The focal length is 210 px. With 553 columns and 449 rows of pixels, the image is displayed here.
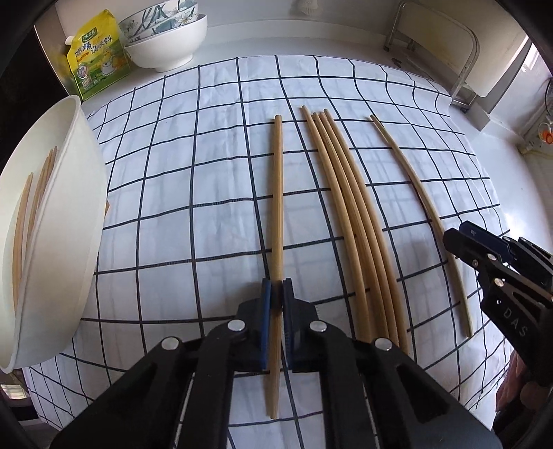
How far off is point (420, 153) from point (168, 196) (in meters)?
0.245

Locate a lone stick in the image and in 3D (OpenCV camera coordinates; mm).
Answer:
[425, 197], at (133, -31, 153)

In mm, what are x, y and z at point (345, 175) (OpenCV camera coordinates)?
(54, -44, 155)

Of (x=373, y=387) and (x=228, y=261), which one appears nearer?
(x=373, y=387)

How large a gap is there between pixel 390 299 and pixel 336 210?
0.075 m

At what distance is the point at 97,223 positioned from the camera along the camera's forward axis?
12.2 cm

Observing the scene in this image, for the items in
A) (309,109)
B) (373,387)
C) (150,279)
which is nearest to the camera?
(373,387)

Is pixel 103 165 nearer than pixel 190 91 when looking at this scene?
Yes

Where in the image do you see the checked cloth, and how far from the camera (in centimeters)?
(194, 193), 15.0 centimeters

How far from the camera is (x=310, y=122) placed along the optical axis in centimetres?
17.6

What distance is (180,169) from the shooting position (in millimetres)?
158

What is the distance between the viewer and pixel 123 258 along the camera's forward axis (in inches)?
5.17

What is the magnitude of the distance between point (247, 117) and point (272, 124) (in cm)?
2.6

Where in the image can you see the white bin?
(66, 221)

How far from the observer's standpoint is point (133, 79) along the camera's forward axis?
0.235 meters

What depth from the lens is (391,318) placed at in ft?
0.389

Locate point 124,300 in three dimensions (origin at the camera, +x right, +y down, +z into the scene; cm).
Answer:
(-11.2, 5.1, 12.1)

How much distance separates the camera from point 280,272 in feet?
0.430

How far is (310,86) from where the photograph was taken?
201mm

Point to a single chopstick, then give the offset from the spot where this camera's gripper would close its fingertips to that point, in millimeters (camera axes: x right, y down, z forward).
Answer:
[277,207], offset (1, -51, 16)

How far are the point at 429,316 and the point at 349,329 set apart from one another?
0.234ft
